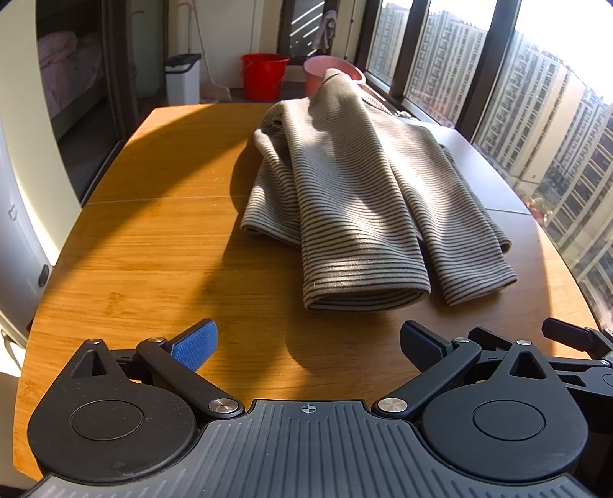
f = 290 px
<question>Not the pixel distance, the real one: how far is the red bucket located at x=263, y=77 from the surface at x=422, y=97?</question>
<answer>100 centimeters</answer>
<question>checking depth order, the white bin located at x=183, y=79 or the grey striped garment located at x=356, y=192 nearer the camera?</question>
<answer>the grey striped garment</answer>
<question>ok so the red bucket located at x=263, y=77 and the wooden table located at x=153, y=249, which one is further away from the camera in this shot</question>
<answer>the red bucket</answer>
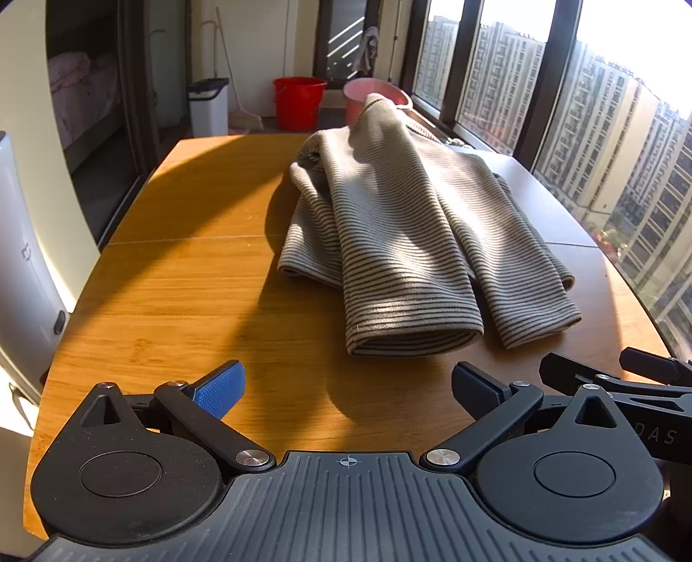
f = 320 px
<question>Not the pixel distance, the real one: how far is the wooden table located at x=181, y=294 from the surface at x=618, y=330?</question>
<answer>41 centimeters</answer>
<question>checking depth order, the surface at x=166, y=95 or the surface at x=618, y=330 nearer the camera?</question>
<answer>the surface at x=618, y=330</answer>
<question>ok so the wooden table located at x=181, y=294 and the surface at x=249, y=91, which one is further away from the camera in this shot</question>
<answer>the surface at x=249, y=91</answer>
